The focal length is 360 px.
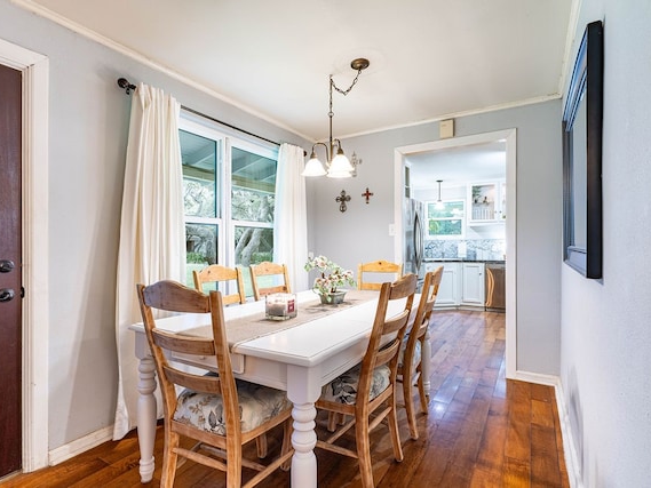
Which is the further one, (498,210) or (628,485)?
(498,210)

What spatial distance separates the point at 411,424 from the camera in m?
2.03

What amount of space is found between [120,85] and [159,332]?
5.24 feet

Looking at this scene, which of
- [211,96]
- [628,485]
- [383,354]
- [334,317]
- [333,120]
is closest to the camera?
[628,485]

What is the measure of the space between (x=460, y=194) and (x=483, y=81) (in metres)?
4.38

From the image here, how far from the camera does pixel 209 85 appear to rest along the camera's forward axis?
2.71 m

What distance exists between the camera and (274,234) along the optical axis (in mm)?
3468

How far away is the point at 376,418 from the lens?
1.70m

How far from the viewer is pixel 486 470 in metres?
1.76

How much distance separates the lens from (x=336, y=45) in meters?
2.13

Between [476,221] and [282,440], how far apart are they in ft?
18.0

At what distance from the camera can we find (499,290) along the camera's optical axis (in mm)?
5707

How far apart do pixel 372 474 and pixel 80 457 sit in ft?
5.01

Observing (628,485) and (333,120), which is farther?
(333,120)

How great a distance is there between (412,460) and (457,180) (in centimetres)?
547

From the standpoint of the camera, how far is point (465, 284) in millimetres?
6048

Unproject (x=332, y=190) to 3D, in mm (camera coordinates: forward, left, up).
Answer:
(3937, -79, 584)

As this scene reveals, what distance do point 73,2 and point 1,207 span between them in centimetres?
105

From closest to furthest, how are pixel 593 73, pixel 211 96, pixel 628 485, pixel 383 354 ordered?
1. pixel 628 485
2. pixel 593 73
3. pixel 383 354
4. pixel 211 96

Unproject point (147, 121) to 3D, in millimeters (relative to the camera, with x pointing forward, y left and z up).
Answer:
(2227, 1080, 743)

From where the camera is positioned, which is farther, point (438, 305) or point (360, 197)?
point (438, 305)

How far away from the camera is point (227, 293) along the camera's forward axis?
303cm

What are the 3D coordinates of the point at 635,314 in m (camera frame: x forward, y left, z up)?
(0.84, -0.73, -0.17)
